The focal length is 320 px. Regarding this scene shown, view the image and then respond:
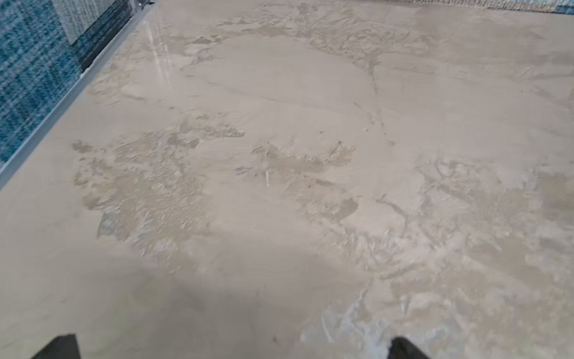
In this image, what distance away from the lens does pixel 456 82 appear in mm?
302

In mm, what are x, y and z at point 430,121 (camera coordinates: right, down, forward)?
(108, -43, 271)

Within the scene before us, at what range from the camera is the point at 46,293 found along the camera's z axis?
0.532ft

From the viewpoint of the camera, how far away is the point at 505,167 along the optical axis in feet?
0.81

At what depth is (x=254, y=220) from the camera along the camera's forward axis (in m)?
0.20

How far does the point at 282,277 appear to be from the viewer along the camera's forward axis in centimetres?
18.5

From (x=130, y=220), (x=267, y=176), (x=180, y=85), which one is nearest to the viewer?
(x=130, y=220)

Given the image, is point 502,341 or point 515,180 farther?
point 515,180

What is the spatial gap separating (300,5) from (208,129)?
0.685ft

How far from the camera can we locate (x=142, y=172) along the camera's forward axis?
0.22m

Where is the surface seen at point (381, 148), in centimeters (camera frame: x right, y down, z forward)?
(6.6, -2.2, 25.0)

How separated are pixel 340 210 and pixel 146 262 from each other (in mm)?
125

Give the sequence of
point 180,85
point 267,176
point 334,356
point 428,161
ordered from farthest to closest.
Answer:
point 180,85
point 428,161
point 267,176
point 334,356

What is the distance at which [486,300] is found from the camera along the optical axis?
19.1 cm

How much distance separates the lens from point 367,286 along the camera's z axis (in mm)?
188

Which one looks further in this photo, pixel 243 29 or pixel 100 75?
pixel 243 29

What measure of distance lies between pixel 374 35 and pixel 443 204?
0.19 meters

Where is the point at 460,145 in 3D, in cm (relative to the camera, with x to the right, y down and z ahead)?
(12.2, -2.3, 25.7)

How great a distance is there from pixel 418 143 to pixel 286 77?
0.12 meters

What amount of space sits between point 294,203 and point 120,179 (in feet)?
0.40

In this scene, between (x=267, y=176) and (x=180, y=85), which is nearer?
(x=267, y=176)

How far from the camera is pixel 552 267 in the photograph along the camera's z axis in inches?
8.14

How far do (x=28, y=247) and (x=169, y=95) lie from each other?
0.15 m
